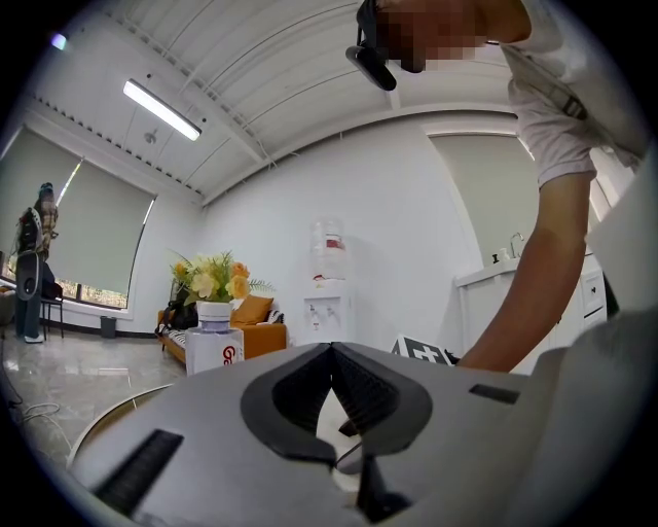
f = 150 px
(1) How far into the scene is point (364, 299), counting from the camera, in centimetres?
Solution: 114.4 centimetres.
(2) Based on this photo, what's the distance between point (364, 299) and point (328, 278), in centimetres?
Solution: 34.2 centimetres.
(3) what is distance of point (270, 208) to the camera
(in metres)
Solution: 1.869 metres.
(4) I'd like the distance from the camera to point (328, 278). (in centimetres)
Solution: 102.6 centimetres.
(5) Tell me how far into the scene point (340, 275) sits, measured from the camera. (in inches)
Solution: 42.6 inches.
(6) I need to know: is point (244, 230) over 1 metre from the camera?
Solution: Yes.
